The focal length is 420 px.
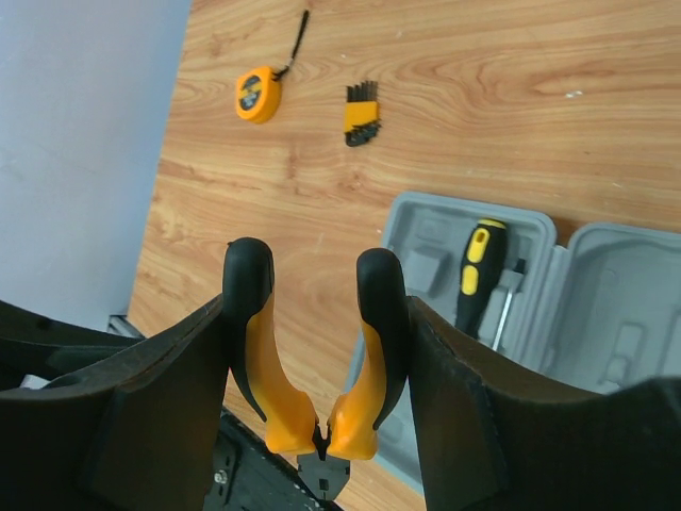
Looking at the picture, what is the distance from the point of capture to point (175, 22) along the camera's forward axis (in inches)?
26.21

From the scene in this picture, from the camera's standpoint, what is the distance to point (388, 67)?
14.39 inches

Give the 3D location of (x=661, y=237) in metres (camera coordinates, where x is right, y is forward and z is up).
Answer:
(0.165, 0.209, 0.007)

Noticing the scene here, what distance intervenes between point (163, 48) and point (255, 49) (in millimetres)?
253

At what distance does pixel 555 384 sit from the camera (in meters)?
0.07

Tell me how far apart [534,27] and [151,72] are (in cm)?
58.8

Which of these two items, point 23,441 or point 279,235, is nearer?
point 23,441

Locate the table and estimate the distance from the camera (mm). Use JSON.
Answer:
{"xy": [532, 85], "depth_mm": 281}

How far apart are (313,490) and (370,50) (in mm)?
355

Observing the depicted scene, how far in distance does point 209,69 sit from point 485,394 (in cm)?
61.4

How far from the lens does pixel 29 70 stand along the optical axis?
0.55 metres

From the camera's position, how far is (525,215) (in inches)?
9.95

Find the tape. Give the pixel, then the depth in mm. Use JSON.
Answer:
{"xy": [259, 94], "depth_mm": 457}

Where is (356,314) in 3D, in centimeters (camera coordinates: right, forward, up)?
(1.7, 36.1, -5.4)

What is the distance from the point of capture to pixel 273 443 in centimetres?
15.6

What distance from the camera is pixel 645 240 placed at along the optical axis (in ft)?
0.71

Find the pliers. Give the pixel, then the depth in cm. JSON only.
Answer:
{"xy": [372, 351], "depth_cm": 12.4}

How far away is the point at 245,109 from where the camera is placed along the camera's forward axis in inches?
18.53

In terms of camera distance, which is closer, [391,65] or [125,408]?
[125,408]

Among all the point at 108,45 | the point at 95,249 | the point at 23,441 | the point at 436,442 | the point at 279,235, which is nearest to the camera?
the point at 23,441
